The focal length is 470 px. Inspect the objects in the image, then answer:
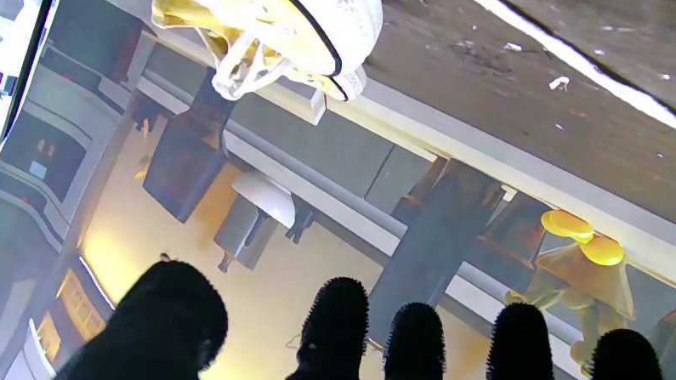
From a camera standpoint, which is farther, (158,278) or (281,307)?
(281,307)

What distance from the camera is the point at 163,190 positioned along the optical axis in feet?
2.728

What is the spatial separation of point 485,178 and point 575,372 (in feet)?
0.749

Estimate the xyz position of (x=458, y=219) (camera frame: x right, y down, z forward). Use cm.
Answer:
(14.0, 3.5, 52.5)

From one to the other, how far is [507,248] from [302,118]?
0.353 meters

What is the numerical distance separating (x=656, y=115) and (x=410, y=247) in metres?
0.384

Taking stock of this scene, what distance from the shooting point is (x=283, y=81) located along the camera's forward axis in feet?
2.385

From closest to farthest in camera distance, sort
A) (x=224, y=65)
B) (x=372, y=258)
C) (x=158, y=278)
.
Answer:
(x=158, y=278), (x=224, y=65), (x=372, y=258)

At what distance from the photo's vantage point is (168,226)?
80.8 cm

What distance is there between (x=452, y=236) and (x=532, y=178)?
11.2 centimetres

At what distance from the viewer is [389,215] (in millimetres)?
581

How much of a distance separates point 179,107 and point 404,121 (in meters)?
0.433

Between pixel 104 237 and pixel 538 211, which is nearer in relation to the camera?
pixel 538 211

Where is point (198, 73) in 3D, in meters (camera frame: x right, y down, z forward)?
(-0.224, -0.187, 0.837)

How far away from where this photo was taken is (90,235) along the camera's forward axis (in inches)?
36.43

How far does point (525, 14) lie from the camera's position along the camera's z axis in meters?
0.176

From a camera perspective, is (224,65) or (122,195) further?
(122,195)

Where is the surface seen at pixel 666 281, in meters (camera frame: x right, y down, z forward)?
(0.310, 0.085, 0.393)

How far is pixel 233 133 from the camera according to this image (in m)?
0.766

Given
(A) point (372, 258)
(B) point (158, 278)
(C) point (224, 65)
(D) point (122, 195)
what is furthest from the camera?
(D) point (122, 195)

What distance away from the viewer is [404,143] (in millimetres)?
591

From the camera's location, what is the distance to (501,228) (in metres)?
0.492

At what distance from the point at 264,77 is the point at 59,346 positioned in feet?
2.543
